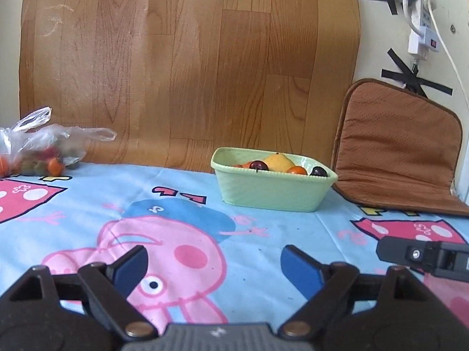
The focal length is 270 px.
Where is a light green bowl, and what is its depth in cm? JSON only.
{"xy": [268, 188], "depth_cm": 32.2}
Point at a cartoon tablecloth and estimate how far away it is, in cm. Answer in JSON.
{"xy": [68, 220], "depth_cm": 26.0}
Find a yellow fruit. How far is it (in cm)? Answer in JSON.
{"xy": [278, 162], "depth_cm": 36.3}
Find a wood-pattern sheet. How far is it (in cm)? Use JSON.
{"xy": [189, 49], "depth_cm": 44.4}
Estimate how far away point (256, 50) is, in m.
0.43
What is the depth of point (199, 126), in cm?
50.9
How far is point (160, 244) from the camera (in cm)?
24.1
